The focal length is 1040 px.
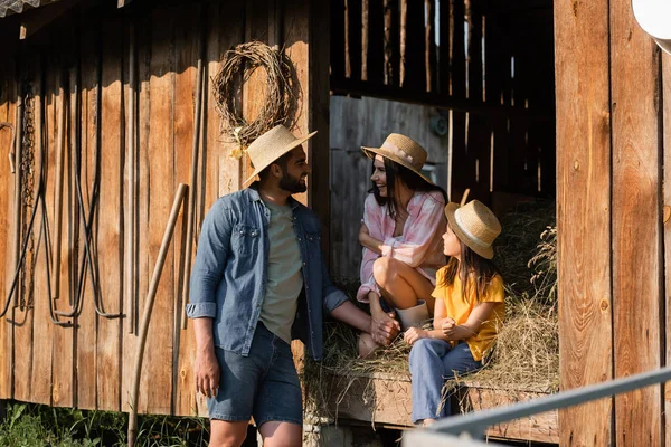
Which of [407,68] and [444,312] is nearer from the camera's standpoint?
[444,312]

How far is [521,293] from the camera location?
5723 millimetres

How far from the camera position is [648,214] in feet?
13.5

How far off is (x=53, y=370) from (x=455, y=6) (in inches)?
186

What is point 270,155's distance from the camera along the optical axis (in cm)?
509

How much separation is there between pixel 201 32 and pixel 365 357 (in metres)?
2.17

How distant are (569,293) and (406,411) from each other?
3.90 ft

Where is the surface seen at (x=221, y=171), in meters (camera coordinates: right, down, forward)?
(-0.65, -0.30, 6.00)

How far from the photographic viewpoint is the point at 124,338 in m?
6.49

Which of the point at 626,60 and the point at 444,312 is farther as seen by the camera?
the point at 444,312

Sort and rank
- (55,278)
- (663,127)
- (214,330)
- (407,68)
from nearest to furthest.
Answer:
(663,127), (214,330), (55,278), (407,68)

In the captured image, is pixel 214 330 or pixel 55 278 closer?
pixel 214 330

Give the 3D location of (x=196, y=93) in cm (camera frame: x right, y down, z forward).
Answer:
(-82, -76, 610)

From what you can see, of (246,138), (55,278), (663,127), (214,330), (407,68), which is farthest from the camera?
(407,68)

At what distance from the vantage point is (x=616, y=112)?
4.23 m

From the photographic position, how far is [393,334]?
533cm

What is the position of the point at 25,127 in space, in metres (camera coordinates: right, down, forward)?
(-2.19, -0.68, 7.34)

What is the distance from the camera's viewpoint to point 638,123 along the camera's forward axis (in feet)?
13.7

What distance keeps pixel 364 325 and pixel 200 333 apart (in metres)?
0.94

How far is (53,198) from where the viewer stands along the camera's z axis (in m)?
7.07

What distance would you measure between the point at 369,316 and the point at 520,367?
91 cm

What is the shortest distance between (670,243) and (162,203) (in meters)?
3.26

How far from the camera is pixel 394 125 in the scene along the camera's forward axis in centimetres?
1463
